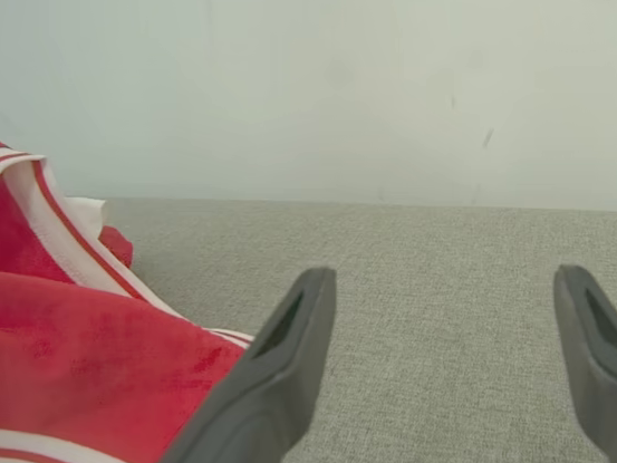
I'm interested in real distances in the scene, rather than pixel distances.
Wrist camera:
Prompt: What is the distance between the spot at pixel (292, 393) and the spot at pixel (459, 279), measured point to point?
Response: around 8.6 inches

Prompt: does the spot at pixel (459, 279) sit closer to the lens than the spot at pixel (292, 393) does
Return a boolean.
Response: false

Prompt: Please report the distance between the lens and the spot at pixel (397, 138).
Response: around 20.7 inches

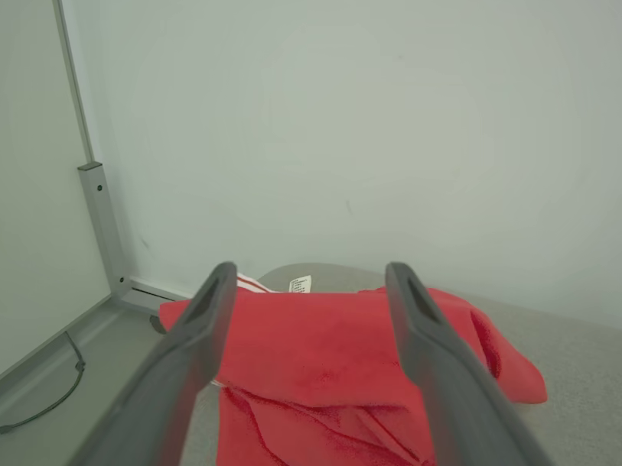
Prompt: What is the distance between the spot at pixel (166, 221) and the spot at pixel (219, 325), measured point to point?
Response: around 27.6 inches

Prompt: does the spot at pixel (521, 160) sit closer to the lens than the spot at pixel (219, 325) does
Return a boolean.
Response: false

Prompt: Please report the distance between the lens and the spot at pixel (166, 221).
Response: around 28.8 inches

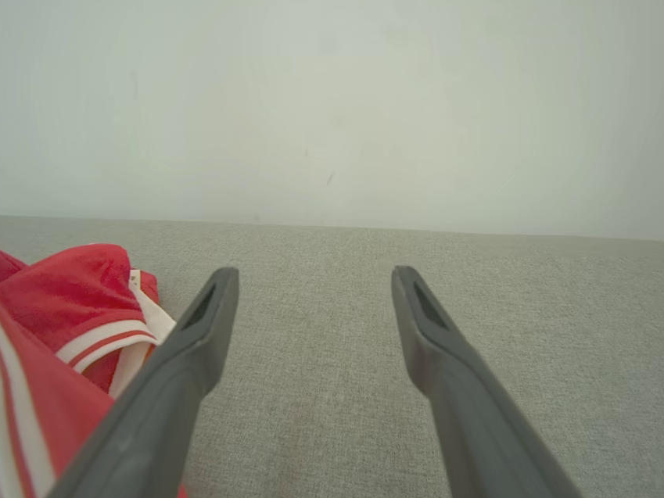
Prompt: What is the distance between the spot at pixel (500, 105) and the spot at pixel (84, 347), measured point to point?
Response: around 17.9 inches

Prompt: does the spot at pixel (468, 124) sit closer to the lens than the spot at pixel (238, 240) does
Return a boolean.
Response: false

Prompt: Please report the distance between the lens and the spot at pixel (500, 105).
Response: around 17.2 inches

